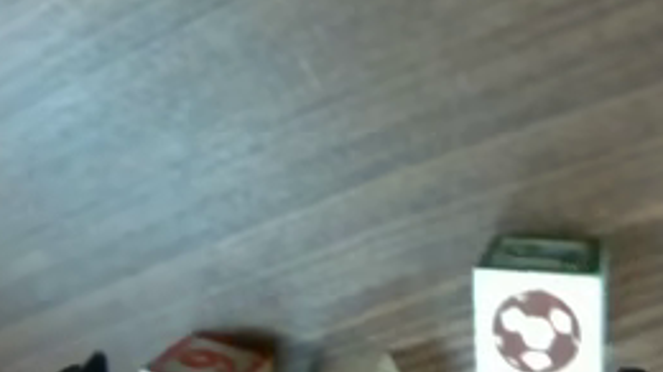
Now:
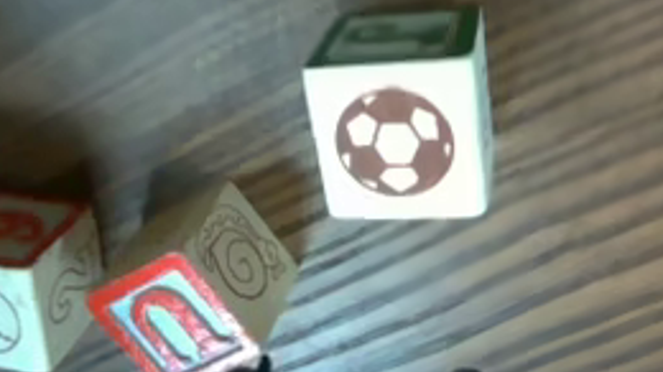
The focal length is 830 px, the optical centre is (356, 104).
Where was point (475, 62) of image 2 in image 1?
[602, 281]
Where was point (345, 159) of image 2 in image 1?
[497, 339]
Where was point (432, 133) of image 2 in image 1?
[565, 329]
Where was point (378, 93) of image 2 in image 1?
[529, 293]
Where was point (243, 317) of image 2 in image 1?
out of view
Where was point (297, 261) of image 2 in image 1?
out of view
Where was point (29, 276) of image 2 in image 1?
out of view
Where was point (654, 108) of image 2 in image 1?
out of view
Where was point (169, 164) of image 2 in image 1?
[340, 332]
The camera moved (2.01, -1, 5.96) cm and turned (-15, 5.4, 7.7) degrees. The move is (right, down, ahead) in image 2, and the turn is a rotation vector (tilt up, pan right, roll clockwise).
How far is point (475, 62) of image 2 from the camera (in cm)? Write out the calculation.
In image 1: (602, 281)
Lens distortion: small
With the camera's turn undone = (602, 281) rotated by (15, -5.4, -7.7) degrees = (522, 32)
Disparity in x = 522 − 475 = 47 px
Pixels from centre = 522 − 356 = 166 px
Depth = (focal length × move right − pixels from centre × move ahead) / disparity = (830 × 2.01 − 166 × 5.96) / 47 = (1668.3 − 989.36) / 47 = 678.94 / 47 = 14.4 cm
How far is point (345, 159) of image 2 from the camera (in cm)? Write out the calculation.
In image 1: (497, 339)
Lens distortion: small
With the camera's turn undone = (497, 339) rotated by (15, -5.4, -7.7) degrees = (428, 100)
Disparity in x = 428 − 345 = 83 px
Pixels from centre = 428 − 356 = 72 px
Depth = (focal length × move right − pixels from centre × move ahead) / disparity = (830 × 2.01 − 72 × 5.96) / 83 = (1668.3 − 429.12) / 83 = 1239.18 / 83 = 14.9 cm
